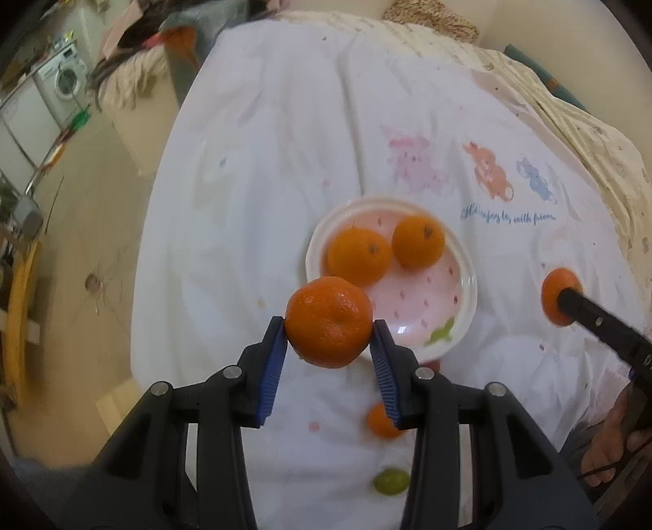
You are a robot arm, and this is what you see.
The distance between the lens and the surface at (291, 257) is 0.26 m.
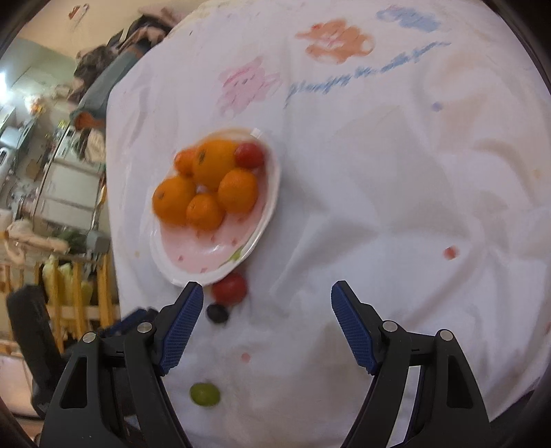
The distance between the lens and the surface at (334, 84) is 0.20 m.
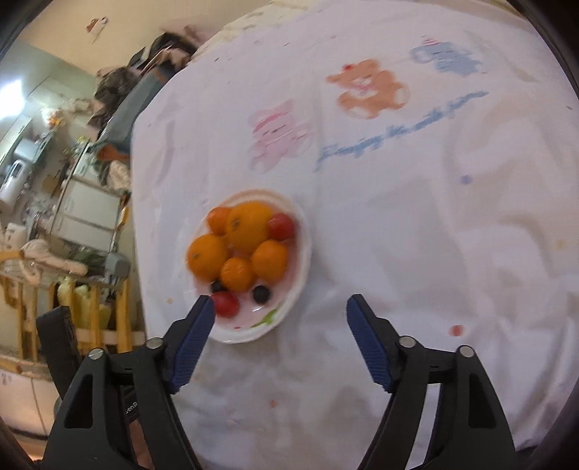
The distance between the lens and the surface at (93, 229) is 1.81 m.
